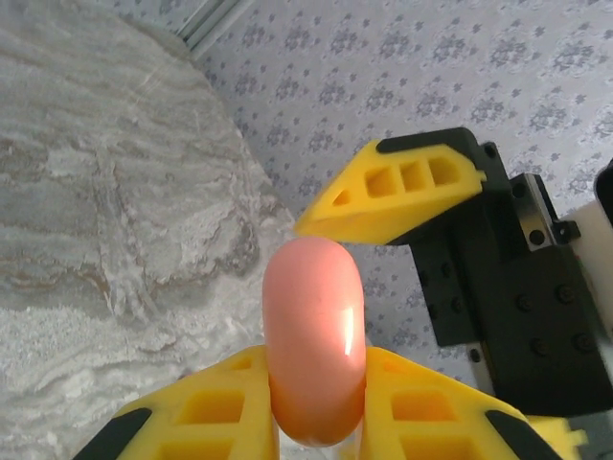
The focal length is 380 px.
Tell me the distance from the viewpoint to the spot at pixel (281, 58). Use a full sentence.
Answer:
The z-distance from the camera to the spot at pixel (281, 58) is 68.6 cm.
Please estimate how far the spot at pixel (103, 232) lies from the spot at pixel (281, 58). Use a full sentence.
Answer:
The straight-line distance between the spot at pixel (103, 232) and the spot at pixel (281, 58) is 48.2 cm.
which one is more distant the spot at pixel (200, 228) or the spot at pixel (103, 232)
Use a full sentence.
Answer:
Depth comparison of the spot at pixel (200, 228) and the spot at pixel (103, 232): the farther is the spot at pixel (200, 228).
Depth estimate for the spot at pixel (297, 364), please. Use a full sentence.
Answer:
The spot at pixel (297, 364) sits 6.9 cm from the camera.
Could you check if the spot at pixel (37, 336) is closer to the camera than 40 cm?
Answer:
yes
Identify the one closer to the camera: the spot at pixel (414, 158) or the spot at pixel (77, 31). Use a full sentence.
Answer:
Of the spot at pixel (414, 158) and the spot at pixel (77, 31), the one in front from the camera's view is the spot at pixel (414, 158).
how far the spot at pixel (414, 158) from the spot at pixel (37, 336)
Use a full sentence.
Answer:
The direct distance between the spot at pixel (414, 158) and the spot at pixel (37, 336) works out to 28.6 cm.
